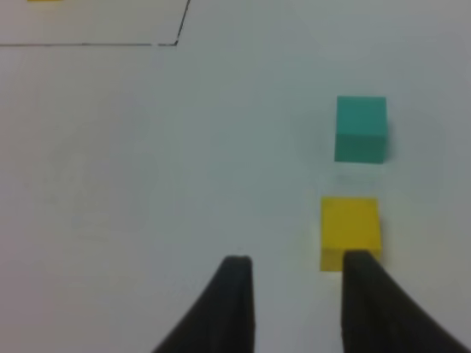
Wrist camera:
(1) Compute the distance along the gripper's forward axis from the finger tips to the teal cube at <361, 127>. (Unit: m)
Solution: About 0.283 m.
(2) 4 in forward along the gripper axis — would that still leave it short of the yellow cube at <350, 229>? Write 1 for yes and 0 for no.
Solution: 1
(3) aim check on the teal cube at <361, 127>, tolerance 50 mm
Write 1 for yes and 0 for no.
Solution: 0
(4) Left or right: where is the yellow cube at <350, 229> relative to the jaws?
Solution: Right.
